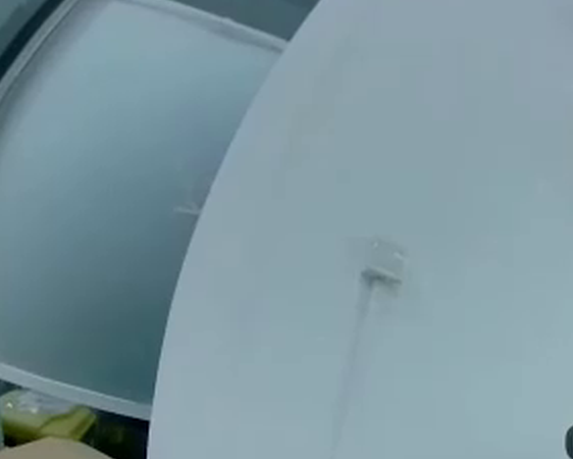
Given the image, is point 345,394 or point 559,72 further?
point 559,72

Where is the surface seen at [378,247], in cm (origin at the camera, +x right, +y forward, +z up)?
(18.5, 63.5, -3.3)

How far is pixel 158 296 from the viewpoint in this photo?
871 mm

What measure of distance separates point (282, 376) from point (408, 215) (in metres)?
0.446

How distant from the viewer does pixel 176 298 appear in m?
0.546

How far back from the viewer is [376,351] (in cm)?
59.1

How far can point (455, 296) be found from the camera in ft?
2.143

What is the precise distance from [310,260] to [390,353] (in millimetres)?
260

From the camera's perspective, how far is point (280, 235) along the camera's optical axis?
622 millimetres

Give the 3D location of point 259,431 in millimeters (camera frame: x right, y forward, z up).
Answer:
(-76, 515, -356)

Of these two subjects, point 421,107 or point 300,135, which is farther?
point 421,107

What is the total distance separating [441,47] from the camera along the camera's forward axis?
85.2 cm

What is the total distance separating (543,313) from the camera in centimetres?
69.3

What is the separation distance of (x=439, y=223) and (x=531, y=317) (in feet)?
1.406

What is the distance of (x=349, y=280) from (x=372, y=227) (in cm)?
12.8

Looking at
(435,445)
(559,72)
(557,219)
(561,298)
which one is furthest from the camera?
(559,72)

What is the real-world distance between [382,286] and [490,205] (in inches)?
16.69

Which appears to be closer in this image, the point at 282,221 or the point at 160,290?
the point at 282,221

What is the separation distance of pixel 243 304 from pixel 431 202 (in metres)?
0.483

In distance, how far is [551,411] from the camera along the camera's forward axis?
1.991ft

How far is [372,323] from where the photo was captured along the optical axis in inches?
23.92

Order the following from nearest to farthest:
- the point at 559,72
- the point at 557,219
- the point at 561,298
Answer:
the point at 561,298
the point at 557,219
the point at 559,72

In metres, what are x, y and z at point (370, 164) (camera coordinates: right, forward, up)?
(0.175, 0.698, 0.150)
